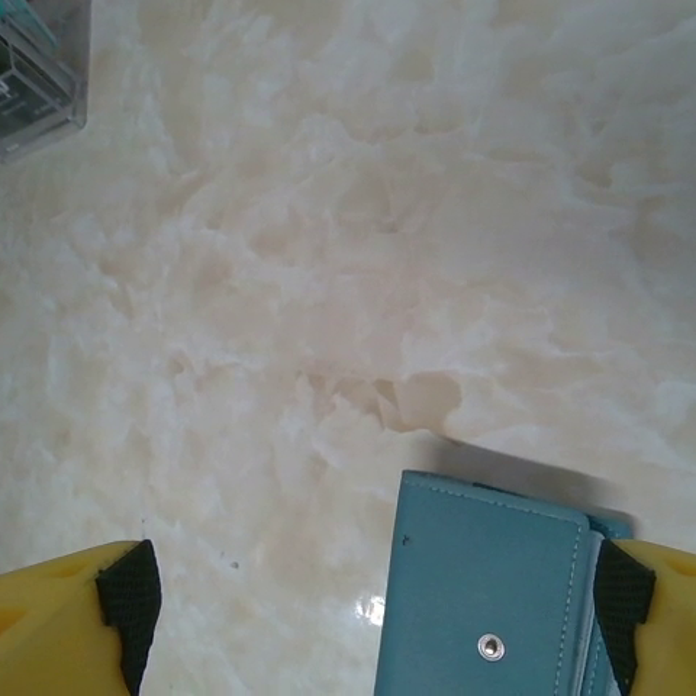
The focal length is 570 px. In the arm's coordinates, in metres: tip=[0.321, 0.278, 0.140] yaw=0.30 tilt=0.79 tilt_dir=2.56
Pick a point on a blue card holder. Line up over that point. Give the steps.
Blue card holder: at (492, 595)
Spot straight below the gripper: (571, 492)
Offset right in the image ≈ -0.024 m
Offset up in the image ≈ -0.034 m
Image right, in the arm's axes = (cos(yaw), sin(yaw)) = (cos(0.30), sin(0.30)) = (0.955, 0.296)
Image up, in the arm's axes = (-sin(yaw), cos(yaw)) = (-0.296, 0.955)
Move = offset right * image right + offset up * image up = -0.024 * (0.955, 0.296) + (-0.034) * (-0.296, 0.955) = (-0.013, -0.040) m
Target = tip + move = (0.321, 0.278) + (-0.013, -0.040) = (0.308, 0.238) m
Length of the move = sqrt((-0.013)^2 + (-0.040)^2) = 0.042 m
Lined up before moving (within 0.02 m)? 0.042 >= 0.02, so no
